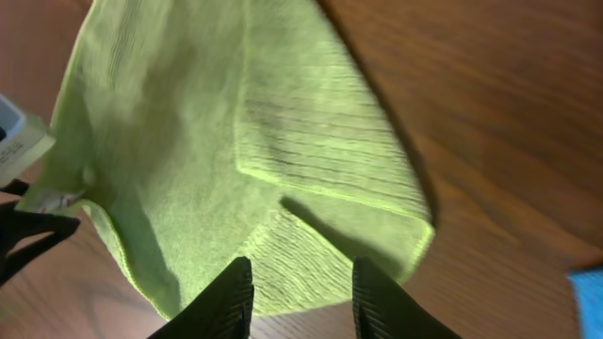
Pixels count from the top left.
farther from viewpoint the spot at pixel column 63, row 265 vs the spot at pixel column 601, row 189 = spot at pixel column 63, row 265
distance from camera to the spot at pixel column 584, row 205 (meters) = 0.175
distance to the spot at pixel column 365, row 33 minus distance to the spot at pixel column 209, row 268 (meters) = -0.032
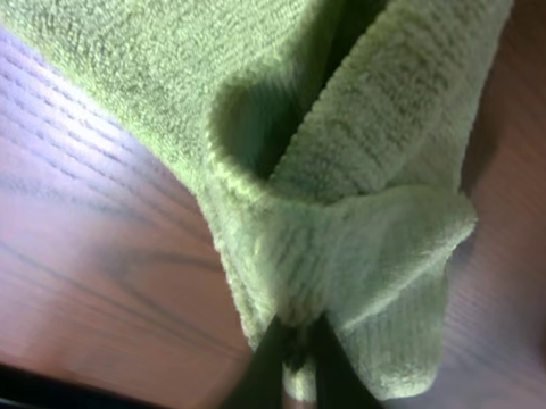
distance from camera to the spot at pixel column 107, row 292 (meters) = 0.228
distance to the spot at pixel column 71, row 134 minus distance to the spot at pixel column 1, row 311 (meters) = -0.083
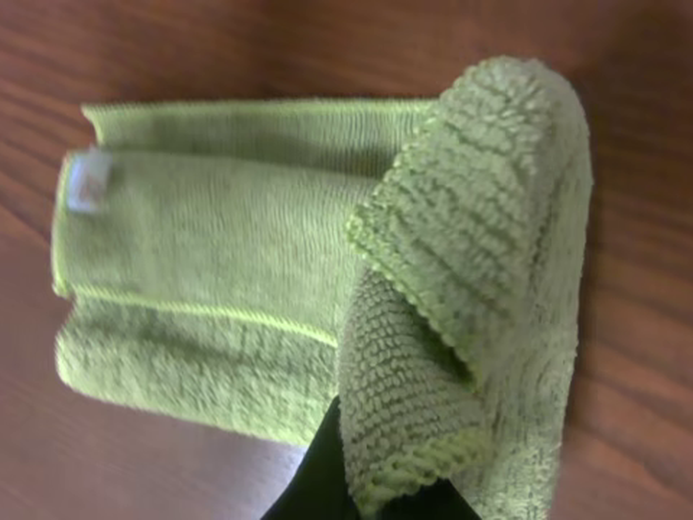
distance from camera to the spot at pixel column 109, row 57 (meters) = 0.202
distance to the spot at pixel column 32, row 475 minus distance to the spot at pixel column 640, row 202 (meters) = 0.097
